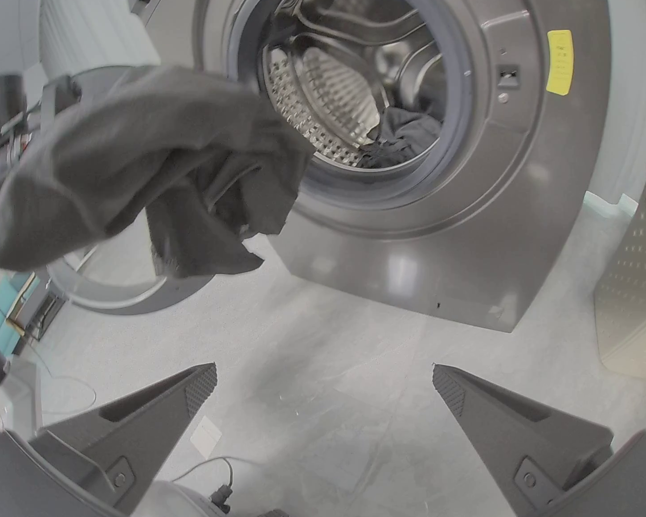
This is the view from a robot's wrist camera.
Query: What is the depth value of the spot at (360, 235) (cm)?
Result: Roughly 40 centimeters.
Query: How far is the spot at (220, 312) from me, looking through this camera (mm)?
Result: Roughly 738 millimeters.
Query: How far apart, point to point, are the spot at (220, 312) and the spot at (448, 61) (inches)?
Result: Roughly 33 inches.
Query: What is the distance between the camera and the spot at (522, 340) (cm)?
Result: Roughly 38 centimeters.
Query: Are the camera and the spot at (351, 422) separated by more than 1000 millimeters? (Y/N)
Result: N.
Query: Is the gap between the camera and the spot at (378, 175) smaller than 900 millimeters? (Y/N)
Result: Y.
